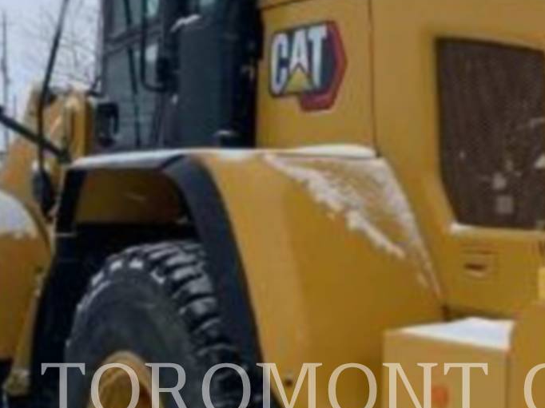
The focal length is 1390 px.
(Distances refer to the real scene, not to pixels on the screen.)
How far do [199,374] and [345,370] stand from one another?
49cm

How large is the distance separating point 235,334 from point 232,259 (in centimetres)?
21

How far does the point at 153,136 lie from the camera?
5.19m

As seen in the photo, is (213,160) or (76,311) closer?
(213,160)

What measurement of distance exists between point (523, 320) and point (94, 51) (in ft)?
11.2

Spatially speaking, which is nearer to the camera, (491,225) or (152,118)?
(491,225)

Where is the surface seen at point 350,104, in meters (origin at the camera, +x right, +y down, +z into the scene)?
(0.23, -0.30, 4.15)

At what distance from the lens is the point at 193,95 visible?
478cm

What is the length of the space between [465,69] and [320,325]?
0.82 meters

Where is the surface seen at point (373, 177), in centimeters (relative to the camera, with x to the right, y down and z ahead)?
(29, -7, 391)

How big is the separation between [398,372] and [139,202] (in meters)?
1.66

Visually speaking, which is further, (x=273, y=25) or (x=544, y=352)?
(x=273, y=25)

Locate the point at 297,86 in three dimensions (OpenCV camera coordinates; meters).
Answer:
(0.08, -0.37, 4.40)

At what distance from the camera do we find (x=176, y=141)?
16.2 ft

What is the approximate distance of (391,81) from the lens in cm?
398

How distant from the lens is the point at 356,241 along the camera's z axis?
147 inches

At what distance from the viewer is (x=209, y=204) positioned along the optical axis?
3.88m

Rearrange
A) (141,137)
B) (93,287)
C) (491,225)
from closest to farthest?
(491,225) < (93,287) < (141,137)

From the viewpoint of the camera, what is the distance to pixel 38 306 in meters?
5.30

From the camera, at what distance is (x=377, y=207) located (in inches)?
151

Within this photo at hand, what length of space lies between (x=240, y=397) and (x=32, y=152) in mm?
2839

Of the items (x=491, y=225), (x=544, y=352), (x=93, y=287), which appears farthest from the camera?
(x=93, y=287)

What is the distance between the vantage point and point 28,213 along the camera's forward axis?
6.19 metres
